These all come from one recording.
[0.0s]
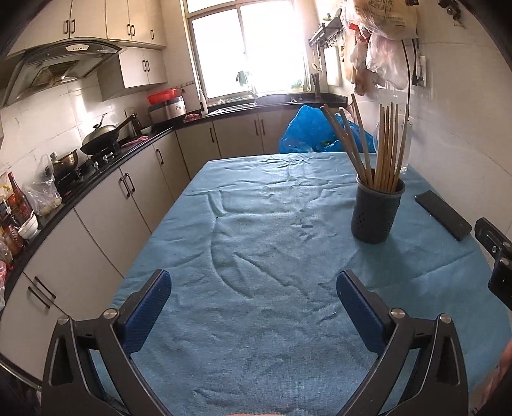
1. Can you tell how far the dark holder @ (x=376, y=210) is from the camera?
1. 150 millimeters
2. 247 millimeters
2.
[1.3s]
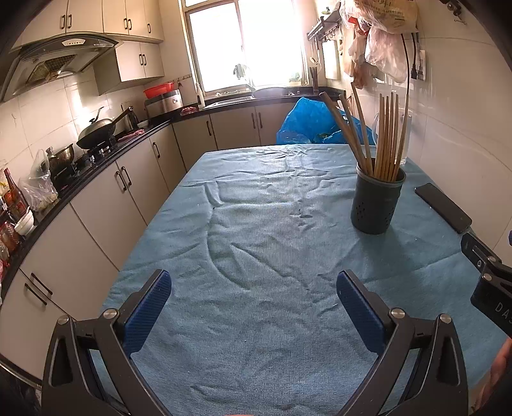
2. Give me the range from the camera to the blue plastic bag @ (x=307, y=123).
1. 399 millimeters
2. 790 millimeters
2.
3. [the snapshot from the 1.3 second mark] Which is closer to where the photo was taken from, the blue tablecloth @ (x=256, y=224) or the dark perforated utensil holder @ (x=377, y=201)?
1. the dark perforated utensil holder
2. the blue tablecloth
1.
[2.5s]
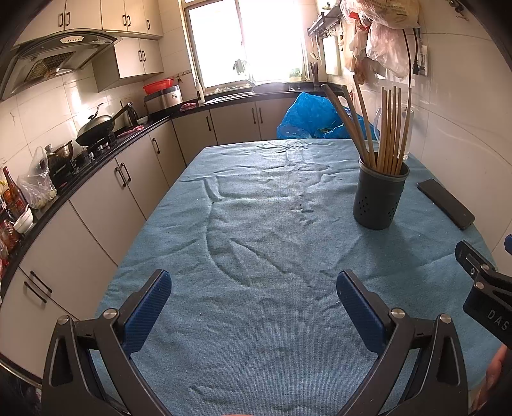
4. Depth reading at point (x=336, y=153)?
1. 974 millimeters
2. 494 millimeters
2.
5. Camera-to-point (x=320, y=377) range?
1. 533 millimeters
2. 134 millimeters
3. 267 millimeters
2.
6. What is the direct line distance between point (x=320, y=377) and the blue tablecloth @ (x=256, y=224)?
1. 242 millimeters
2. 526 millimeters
1.
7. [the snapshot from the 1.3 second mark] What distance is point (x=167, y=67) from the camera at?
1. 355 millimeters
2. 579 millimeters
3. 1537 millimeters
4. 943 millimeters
3.
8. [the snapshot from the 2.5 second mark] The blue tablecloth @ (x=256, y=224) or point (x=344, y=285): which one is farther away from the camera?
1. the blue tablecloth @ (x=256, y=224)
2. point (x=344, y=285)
1.
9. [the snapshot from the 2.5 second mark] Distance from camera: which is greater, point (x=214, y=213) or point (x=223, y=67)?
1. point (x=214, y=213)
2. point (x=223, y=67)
2.
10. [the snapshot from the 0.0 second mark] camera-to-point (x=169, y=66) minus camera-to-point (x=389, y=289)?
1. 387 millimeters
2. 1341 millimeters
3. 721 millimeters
2.
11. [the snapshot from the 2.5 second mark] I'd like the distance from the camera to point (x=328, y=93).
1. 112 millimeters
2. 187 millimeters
2.
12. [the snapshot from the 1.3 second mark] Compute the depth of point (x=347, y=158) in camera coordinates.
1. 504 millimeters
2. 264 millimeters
1.
